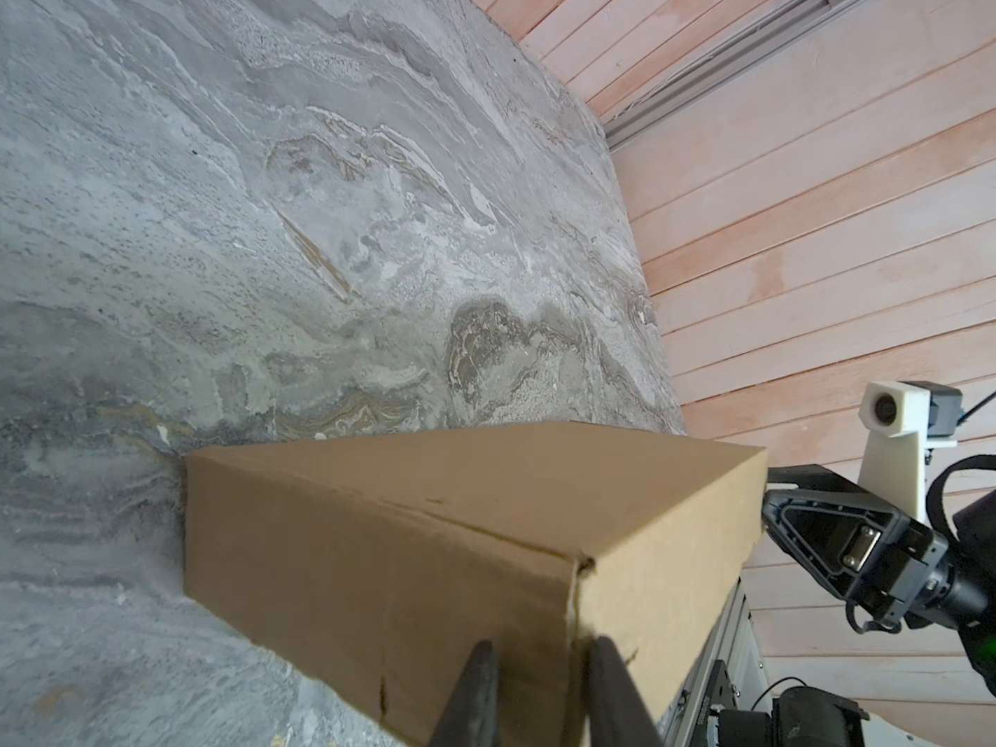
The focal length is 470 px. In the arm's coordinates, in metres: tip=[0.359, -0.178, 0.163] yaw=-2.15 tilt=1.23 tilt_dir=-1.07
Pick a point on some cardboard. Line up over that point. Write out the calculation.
Cardboard: pixel (381, 550)
Spot straight below the gripper: (450, 671)
Gap right in the image ≈ -0.014 m
Gap up in the image ≈ 0.024 m
Image right, in the arm's axes = (cos(yaw), sin(yaw)) = (cos(-2.15), sin(-2.15)) = (-0.547, -0.837)
Image up, in the arm's axes = (-sin(yaw), cos(yaw)) = (0.837, -0.547)
Move = gap right × image right + gap up × image up = -0.014 × (-0.547, -0.837) + 0.024 × (0.837, -0.547) = (0.028, -0.001) m
New position = tip + move = (0.359, -0.178) + (0.028, -0.001) = (0.387, -0.179) m
Length of the move = √(0.028² + (-0.001)²) = 0.028 m
Lined up before the move (within 0.02 m)? 0.028 ≥ 0.02, so no
